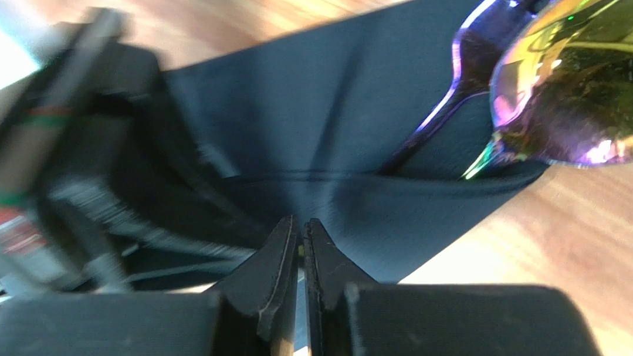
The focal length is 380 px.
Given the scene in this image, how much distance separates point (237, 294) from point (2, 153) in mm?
64

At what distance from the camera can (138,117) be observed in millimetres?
106

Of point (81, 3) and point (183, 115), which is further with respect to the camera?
point (81, 3)

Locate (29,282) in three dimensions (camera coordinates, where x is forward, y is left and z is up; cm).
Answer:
(10.9, 8.6, -3.2)

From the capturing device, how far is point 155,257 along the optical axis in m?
0.147

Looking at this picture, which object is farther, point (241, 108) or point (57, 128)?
point (241, 108)

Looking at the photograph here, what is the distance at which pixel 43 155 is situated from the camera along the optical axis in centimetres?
8.4

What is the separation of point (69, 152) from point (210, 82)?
88mm

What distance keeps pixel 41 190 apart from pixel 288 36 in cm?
9.3

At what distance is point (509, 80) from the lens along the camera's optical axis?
10.1 cm

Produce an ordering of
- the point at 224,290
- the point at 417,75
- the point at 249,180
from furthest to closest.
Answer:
the point at 249,180 → the point at 417,75 → the point at 224,290

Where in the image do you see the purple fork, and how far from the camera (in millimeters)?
[466, 70], 112 millimeters

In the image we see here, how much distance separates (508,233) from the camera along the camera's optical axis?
130mm

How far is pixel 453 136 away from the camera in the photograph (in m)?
0.123

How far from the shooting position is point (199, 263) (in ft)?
0.496

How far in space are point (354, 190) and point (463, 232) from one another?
1.69 inches

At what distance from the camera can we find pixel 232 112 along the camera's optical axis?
16.8 centimetres

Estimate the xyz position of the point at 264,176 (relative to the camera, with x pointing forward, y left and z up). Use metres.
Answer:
(0.172, 0.024, 0.001)
